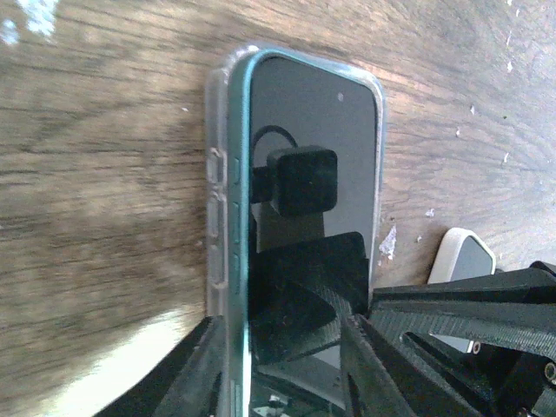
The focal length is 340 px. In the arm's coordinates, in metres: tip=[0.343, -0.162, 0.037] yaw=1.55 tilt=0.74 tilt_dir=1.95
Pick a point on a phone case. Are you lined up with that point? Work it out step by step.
Phone case: pixel (227, 129)
Going straight down, the gripper lands at: (250, 314)
Gap right in the image ≈ -0.003 m
Gap up in the image ≈ 0.057 m
Image right, in the arm's axes = (cos(yaw), sin(yaw)) = (cos(1.55), sin(1.55)) = (0.021, 1.000)
Image up, in the arm's axes = (-sin(yaw), cos(yaw)) = (-1.000, 0.021)
Move = gap right * image right + gap up * image up = -0.003 * (0.021, 1.000) + 0.057 * (-1.000, 0.021) = (-0.057, -0.002) m
Target = tip + move = (0.343, -0.162) + (-0.057, -0.002) = (0.286, -0.164) m
Distance to move = sqrt((-0.057)^2 + (-0.002)^2) = 0.057 m
Lined up (within 0.02 m)? 0.057 >= 0.02, so no
